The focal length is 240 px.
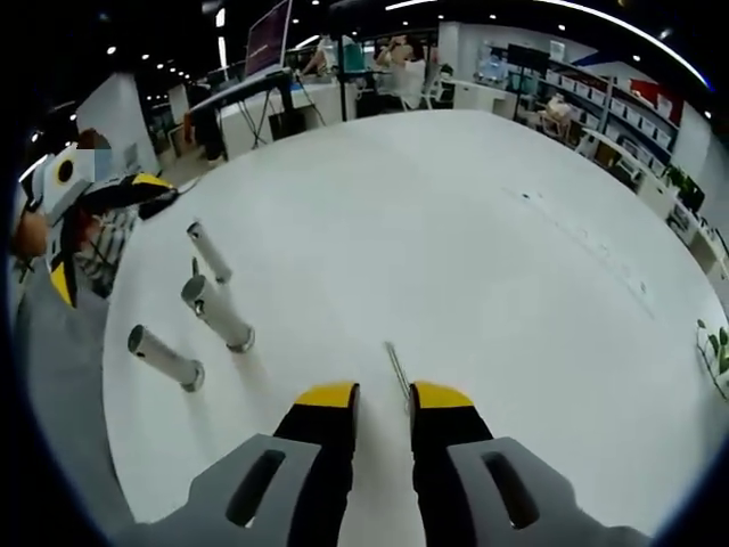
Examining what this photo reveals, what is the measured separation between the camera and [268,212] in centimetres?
26.4

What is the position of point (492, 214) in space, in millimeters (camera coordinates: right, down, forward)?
(133, -72, 248)

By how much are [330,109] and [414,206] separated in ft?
6.429

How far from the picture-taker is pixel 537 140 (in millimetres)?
520

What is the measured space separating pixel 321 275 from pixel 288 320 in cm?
4.8

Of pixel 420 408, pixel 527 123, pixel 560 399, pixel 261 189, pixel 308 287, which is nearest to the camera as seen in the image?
pixel 420 408

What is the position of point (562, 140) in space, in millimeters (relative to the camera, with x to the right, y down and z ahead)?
(3017, -2229, 2552)

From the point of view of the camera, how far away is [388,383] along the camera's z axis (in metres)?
0.138

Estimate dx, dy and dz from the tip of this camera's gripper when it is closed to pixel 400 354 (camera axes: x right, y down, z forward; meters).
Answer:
(0.012, -0.012, 0.025)

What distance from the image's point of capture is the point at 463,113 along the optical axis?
0.652m

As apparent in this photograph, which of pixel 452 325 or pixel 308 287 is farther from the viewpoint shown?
pixel 308 287

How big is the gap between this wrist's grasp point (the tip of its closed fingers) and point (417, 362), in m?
0.031

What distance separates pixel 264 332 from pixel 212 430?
0.284 ft

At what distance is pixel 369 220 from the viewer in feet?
0.793

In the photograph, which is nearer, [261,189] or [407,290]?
[407,290]

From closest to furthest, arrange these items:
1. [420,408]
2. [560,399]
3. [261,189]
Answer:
[420,408]
[560,399]
[261,189]

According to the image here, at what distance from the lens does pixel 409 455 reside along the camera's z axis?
0.108m

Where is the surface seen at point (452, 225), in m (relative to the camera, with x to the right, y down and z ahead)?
(0.078, -0.054, 0.235)

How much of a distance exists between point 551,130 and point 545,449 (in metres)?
4.372

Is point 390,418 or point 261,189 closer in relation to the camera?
point 390,418

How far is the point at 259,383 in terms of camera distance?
0.449ft

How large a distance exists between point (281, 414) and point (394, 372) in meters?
0.077

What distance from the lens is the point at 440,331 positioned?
0.161 m

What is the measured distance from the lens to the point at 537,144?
48.8 cm

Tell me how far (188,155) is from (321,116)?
11.854ft

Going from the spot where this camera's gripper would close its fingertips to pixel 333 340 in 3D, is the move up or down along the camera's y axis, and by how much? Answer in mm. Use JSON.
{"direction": "up", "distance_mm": 19}

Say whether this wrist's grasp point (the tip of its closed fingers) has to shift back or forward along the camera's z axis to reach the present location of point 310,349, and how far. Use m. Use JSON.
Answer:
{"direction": "forward", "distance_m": 0.029}
